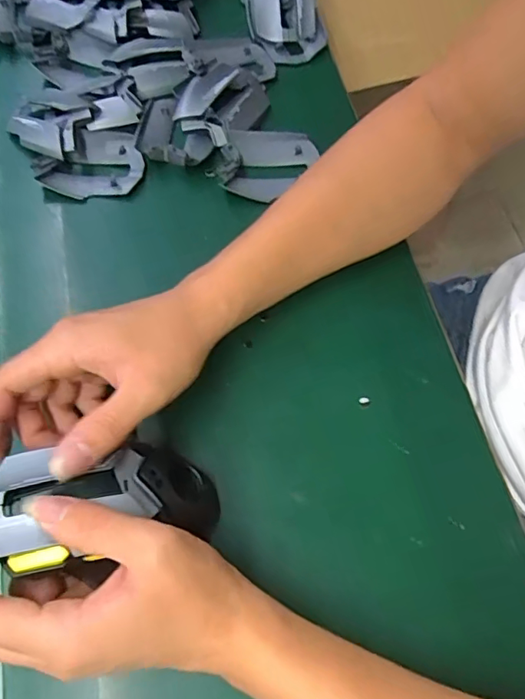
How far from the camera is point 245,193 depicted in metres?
0.402

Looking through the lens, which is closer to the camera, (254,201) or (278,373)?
(278,373)

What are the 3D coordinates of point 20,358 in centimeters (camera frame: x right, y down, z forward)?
(-12.6, 0.5, 26.3)

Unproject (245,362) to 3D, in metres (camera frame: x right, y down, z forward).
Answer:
(-0.012, 0.009, 0.347)

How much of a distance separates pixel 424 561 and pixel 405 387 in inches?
4.14

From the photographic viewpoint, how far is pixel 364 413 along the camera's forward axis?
338 millimetres

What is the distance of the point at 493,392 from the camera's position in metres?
0.393

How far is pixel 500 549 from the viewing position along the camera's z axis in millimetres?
307

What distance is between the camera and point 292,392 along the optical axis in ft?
1.121

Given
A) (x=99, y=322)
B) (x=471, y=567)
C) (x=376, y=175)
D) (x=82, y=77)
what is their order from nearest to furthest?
(x=99, y=322) < (x=471, y=567) < (x=376, y=175) < (x=82, y=77)

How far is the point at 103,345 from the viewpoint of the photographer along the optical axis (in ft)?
0.876

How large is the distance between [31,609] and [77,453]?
0.225 feet

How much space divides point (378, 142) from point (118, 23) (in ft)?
0.883

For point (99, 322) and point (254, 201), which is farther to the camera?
point (254, 201)

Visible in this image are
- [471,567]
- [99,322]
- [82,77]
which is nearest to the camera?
[99,322]

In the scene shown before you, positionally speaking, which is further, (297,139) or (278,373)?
(297,139)

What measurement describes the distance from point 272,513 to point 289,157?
0.272 m

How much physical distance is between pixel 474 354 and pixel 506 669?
233 mm

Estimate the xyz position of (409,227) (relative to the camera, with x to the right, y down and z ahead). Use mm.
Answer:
(100, -84, 368)

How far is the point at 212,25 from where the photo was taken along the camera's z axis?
1.563 feet

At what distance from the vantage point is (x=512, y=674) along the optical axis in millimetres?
270

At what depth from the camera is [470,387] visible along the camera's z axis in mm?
433

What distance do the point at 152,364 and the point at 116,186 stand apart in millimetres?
196
